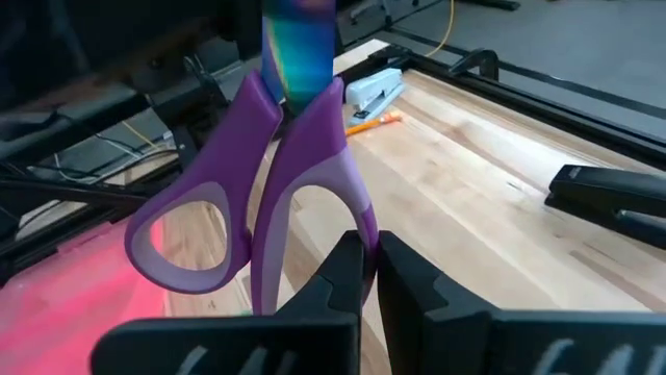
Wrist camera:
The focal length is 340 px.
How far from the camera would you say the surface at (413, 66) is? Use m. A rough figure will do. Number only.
0.61
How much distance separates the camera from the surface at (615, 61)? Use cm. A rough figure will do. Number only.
190
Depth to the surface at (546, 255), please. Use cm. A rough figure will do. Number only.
30
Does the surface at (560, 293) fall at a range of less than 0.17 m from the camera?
No.
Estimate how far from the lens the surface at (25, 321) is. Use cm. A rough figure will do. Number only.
41
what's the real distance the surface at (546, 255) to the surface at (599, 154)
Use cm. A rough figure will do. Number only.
15
